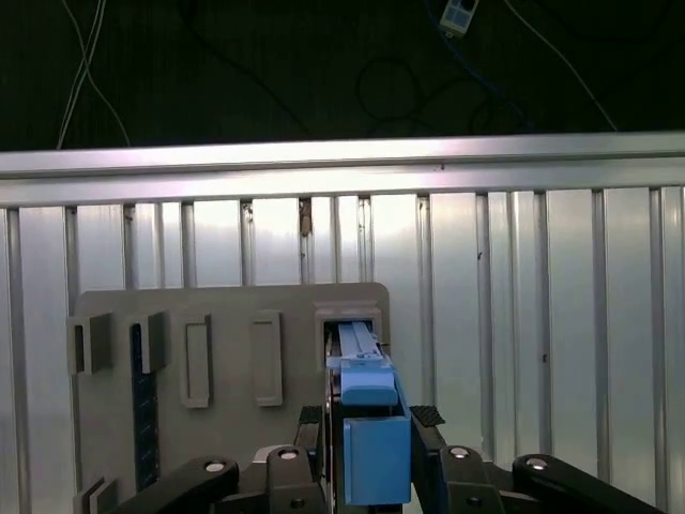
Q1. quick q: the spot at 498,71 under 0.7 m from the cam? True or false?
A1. False

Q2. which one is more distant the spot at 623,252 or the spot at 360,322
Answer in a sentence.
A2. The spot at 623,252 sits farther back.

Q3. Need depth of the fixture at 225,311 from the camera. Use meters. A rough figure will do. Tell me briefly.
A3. 0.28 m.

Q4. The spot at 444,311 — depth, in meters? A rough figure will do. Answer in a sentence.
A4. Its depth is about 0.29 m.

